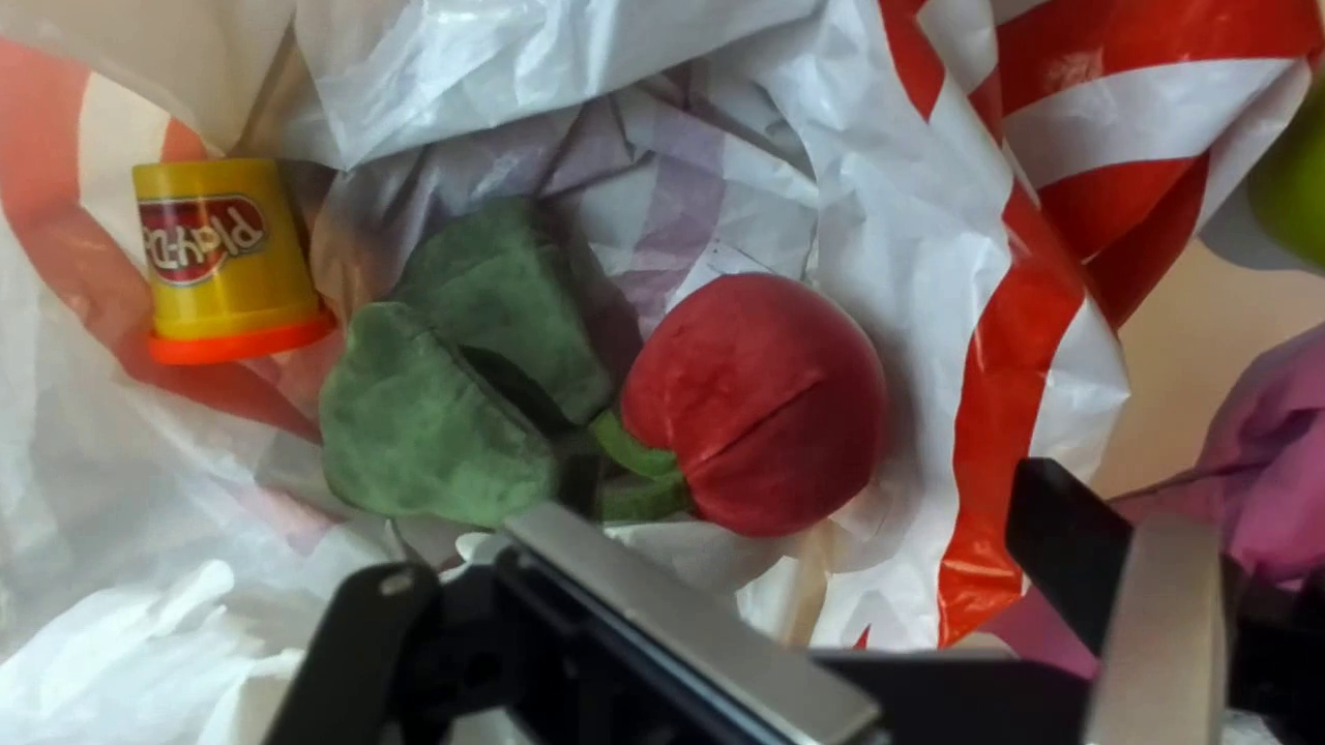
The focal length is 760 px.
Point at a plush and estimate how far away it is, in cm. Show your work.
Pixel: (767, 405)
Opposite edges: (679, 303), (845, 503)
Size in pixels = sqrt((845 - 679)^2 + (503 - 303)^2) = 260 px
Real size: about 7.6 cm
Distance from the camera = focal length * real size / size in pixels = 760 * 7.6 / 260 = 22.2 cm
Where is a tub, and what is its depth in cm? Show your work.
Pixel: (229, 259)
Opposite edges: (223, 160), (243, 359)
Size in pixels = sqrt((243 - 223)^2 + (359 - 160)^2) = 200 px
Real size: about 5.7 cm
Distance from the camera = focal length * real size / size in pixels = 760 * 5.7 / 200 = 21.7 cm
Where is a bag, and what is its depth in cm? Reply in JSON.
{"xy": [931, 259], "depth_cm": 21.1}
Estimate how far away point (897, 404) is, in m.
0.239
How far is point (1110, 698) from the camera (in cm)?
7.5
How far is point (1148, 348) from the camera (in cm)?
26.7
